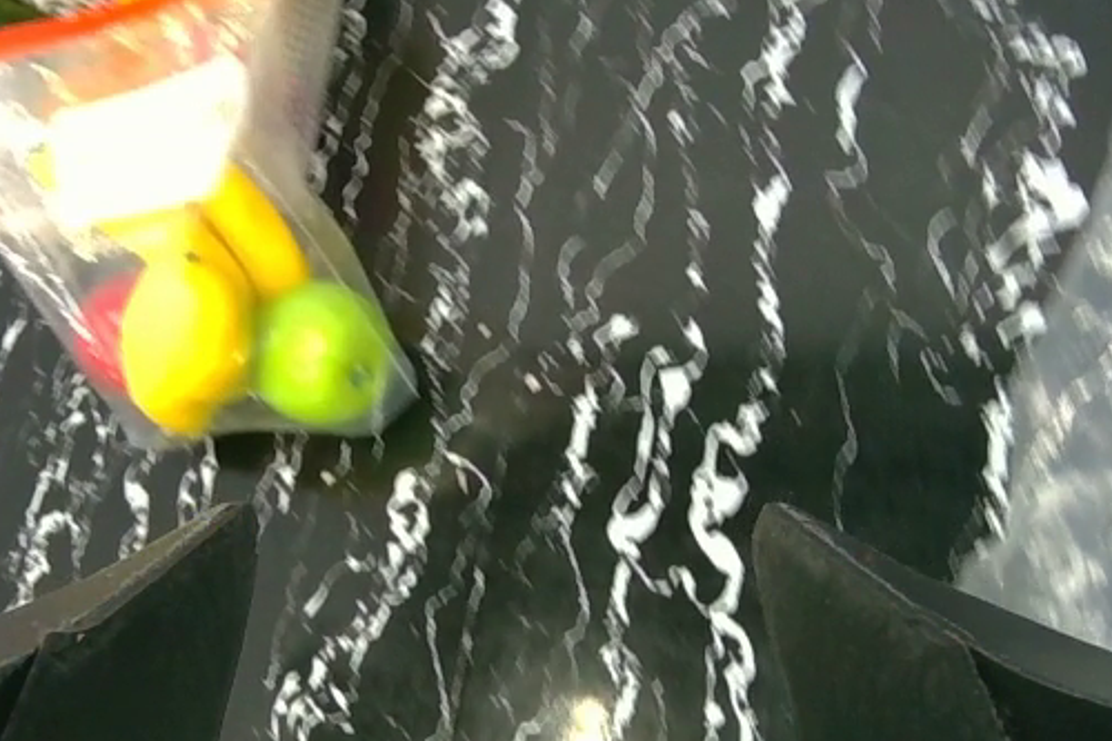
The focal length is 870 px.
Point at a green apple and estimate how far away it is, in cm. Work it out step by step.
Pixel: (323, 339)
Endpoints: (323, 281), (323, 426)
Size in pixels = 426 - 281 = 145 px
Actual size ≈ 7.6 cm
Depth = focal length × actual size / size in pixels = 870 × 7.6 / 145 = 45.6 cm
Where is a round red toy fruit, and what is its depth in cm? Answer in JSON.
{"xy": [101, 314], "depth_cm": 47.5}
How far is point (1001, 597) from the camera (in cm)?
34.3
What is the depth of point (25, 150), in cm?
45.0
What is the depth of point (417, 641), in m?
0.449
